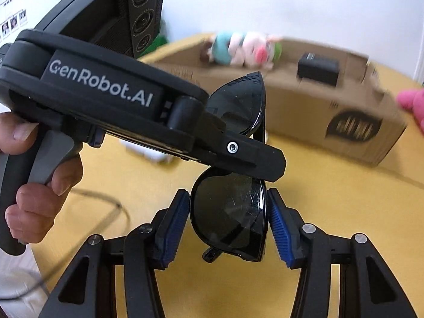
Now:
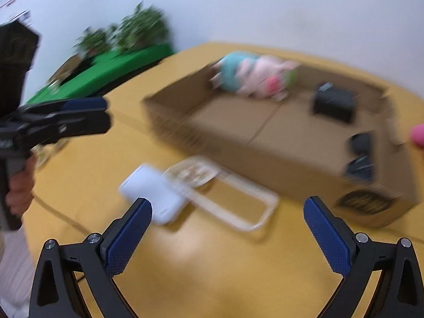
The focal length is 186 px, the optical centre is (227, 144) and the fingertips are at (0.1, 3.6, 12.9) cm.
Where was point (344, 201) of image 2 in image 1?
[335, 127]
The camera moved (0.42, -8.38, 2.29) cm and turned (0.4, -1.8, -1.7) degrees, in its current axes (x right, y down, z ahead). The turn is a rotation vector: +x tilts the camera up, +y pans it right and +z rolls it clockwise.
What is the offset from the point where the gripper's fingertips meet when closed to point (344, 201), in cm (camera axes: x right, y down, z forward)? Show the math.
Same point in image 1: (335, 127)
Lens distortion: too large to triangulate
Estimated depth ≈ 18.3 cm
Right of the camera ≈ 14.2 cm
Down from the camera ≈ 6.8 cm
Offset = (right, down, depth) − fingertips = (14.2, 6.8, 18.3) − (0.1, 3.6, 12.9) = (14.1, 3.2, 5.4) cm
Would closing now pinch that exact spot? no
